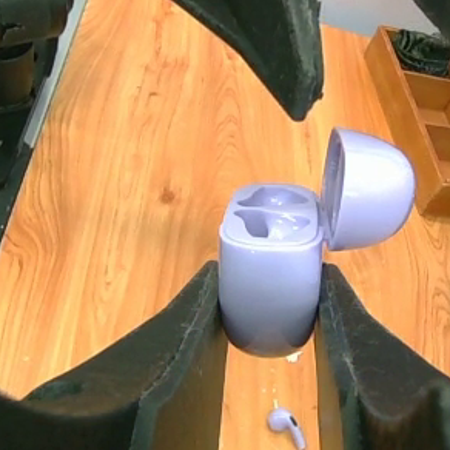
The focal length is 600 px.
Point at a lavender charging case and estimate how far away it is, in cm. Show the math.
Location: (278, 225)
Edges: (224, 323), (376, 139)
Span in pixels = √((376 - 224)² + (323 - 139)²) = 239 px
True span ≈ 4.7 cm
Distance = focal length × true span / span in pixels = 600 × 4.7 / 239 = 11.8 cm
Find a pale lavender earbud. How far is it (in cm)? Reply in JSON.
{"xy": [281, 419], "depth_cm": 41.5}
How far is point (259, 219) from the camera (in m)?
0.120
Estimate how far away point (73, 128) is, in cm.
53.2
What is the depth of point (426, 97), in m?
0.726
